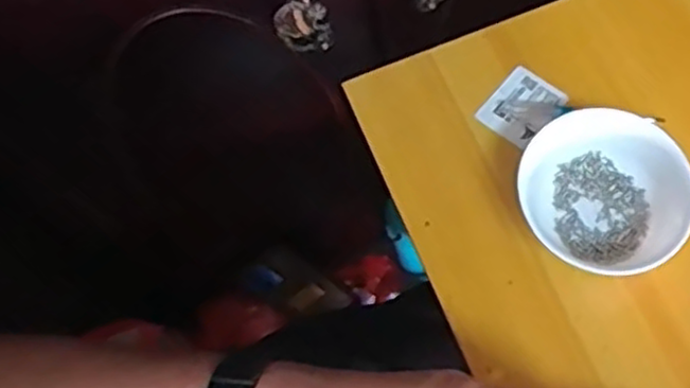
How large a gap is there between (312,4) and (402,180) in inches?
5.82

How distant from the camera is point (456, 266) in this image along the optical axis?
0.51 meters

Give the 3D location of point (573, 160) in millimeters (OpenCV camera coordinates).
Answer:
(162, -23, 514)

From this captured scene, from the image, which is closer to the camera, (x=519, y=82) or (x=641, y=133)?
(x=641, y=133)

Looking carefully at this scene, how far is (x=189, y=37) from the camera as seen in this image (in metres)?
0.56

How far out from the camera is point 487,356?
18.97 inches

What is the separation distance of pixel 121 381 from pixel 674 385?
1.076 ft

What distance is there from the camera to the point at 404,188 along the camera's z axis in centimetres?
53.6

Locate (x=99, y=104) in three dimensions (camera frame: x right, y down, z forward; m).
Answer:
(-0.170, -0.064, 0.559)

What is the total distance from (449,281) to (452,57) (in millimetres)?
178

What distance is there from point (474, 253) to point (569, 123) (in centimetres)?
11.1

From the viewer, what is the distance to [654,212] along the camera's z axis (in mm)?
495

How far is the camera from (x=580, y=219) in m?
0.50

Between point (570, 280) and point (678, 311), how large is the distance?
0.07 metres

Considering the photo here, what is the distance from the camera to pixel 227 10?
54.0 centimetres

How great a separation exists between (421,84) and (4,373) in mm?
327

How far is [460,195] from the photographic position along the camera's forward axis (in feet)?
1.75

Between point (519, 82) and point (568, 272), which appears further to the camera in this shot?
point (519, 82)

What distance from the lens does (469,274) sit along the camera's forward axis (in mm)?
507

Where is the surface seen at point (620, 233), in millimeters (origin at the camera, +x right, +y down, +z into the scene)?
(189, 28, 496)
